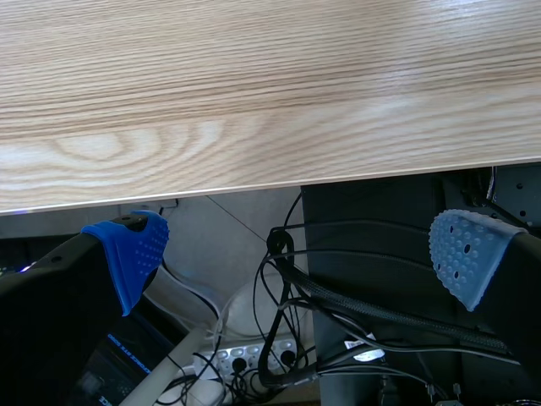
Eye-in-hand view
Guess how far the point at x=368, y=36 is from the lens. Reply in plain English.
The point at x=368, y=36 lies at roughly 15.8 cm from the camera.
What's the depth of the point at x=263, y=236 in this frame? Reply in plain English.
The depth of the point at x=263, y=236 is 92.4 cm.
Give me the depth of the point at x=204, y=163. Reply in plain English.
From the viewpoint of this photo, the point at x=204, y=163 is 16.3 cm away.
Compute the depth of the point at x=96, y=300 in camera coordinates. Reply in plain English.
The point at x=96, y=300 sits 8.1 cm from the camera.
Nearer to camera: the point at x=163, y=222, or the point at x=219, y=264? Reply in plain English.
Comparing the point at x=163, y=222 and the point at x=219, y=264, the smaller distance from the camera belongs to the point at x=163, y=222.
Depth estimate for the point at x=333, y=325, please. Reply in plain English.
The distance from the camera to the point at x=333, y=325 is 39.4 cm.
